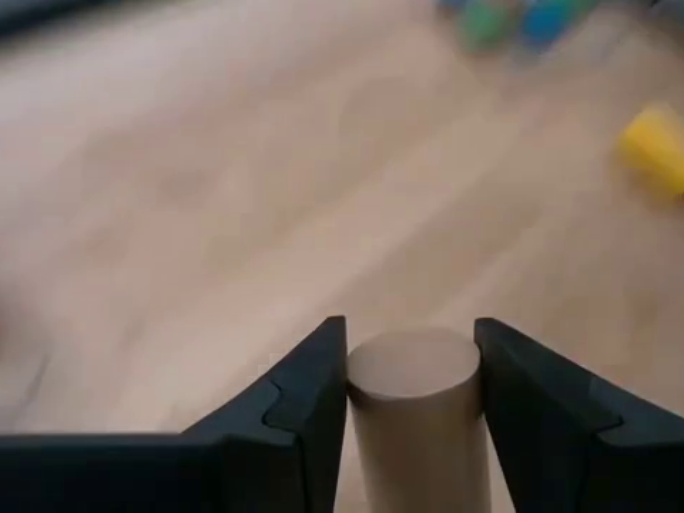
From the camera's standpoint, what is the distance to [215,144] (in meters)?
0.31

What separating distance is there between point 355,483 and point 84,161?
24.8 centimetres

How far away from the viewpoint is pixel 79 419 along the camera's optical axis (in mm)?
221

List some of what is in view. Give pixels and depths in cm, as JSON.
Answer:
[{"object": "plain wood cylinder", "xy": [413, 406], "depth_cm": 8.7}]

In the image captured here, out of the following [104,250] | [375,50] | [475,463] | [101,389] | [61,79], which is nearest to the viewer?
[475,463]

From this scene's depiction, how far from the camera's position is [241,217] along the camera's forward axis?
0.28 metres

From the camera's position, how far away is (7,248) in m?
0.26

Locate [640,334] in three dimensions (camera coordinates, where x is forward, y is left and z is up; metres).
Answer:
(0.263, -0.177, -0.046)

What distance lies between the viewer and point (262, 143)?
314mm

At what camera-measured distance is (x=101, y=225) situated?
273mm

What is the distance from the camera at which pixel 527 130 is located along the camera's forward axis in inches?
13.41

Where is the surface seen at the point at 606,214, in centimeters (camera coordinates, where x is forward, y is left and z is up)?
(30.6, -18.1, 2.9)

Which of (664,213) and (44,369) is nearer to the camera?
(44,369)

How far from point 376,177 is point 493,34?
191 millimetres

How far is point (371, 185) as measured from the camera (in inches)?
11.93

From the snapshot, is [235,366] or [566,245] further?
[566,245]

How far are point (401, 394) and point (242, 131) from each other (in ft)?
0.88

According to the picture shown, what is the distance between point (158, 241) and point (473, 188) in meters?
0.20
